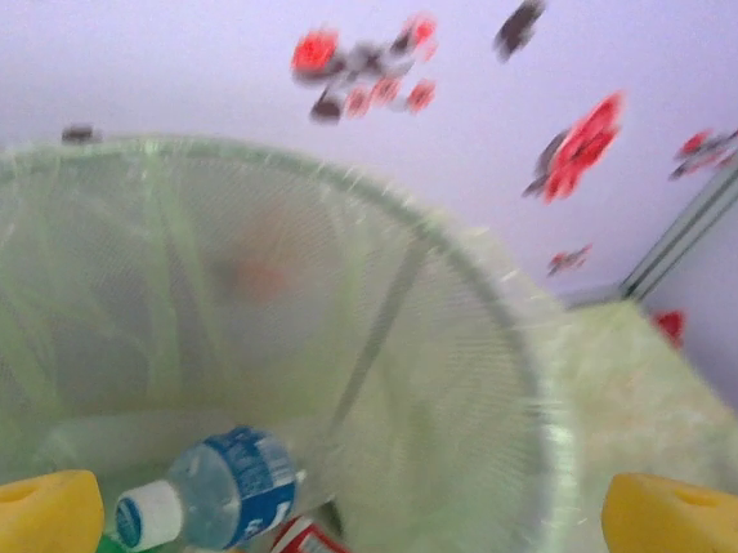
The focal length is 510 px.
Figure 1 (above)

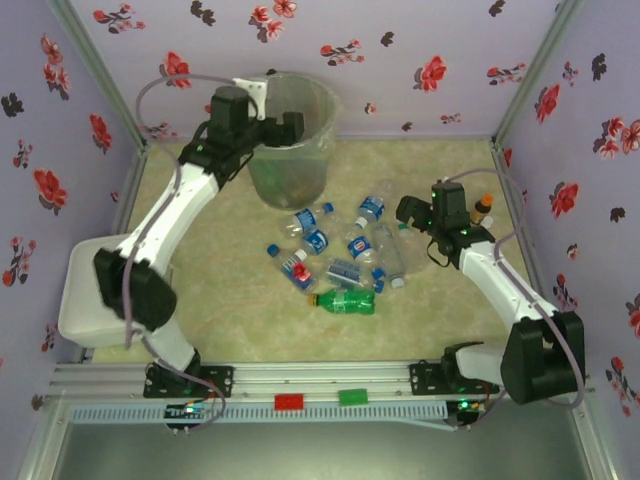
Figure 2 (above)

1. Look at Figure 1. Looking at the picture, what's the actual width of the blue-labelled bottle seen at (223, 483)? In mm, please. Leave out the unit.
60
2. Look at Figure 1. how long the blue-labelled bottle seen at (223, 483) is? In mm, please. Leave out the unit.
98
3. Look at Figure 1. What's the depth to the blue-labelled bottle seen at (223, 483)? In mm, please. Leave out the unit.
275
